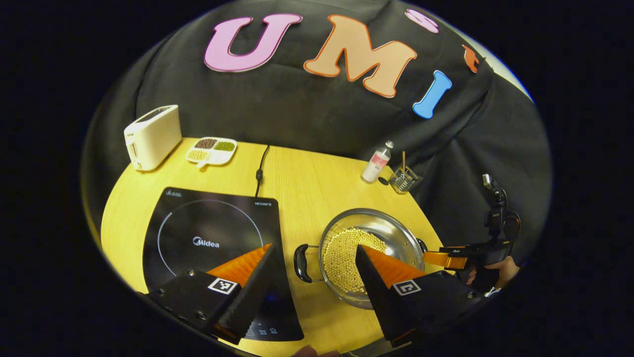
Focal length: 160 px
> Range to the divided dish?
42.9 centimetres.
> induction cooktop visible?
Yep.
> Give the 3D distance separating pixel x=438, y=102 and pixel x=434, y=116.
8.8 centimetres.
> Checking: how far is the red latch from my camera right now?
Red latch not visible.
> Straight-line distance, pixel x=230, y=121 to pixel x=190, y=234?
44.1 centimetres.
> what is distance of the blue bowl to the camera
Not visible.
